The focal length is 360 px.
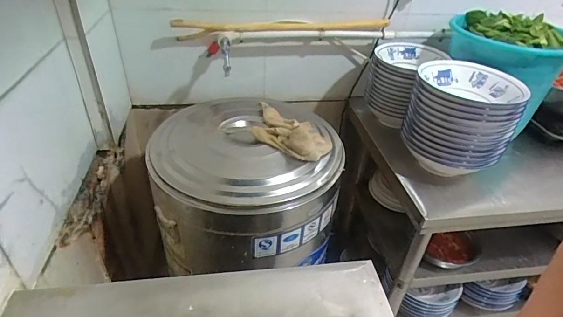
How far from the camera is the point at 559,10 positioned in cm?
121.7

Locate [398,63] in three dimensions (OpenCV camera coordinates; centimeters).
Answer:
(36.5, -29.8, 111.1)

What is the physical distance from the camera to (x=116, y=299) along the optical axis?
1.835 feet

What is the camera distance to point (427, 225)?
0.81 meters

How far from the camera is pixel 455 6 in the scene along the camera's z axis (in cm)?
112.8

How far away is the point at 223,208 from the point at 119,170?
480 mm

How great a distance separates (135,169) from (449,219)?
90.3 cm

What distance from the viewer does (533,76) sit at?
895mm

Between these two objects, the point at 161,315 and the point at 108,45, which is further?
the point at 108,45

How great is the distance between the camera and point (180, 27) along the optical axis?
91.7cm

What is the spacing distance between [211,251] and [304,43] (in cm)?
66.0

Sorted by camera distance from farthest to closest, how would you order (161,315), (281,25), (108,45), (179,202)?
(108,45) → (281,25) → (179,202) → (161,315)

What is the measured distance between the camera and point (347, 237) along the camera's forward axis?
5.018 ft

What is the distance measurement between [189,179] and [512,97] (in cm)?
75.5

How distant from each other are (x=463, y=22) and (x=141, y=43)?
3.146 feet

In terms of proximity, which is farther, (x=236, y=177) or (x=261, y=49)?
(x=261, y=49)

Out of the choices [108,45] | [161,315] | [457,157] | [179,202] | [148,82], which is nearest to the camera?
[161,315]

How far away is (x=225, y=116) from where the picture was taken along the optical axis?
37.10 inches

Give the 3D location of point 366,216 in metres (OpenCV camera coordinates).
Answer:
(0.313, 0.212, 1.310)

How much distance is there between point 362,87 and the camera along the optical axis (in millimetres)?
1266

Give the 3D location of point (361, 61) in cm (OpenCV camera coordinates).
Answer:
(26.9, -32.5, 118.9)

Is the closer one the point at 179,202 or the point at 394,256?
the point at 179,202

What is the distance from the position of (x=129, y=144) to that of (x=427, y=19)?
41.96 inches
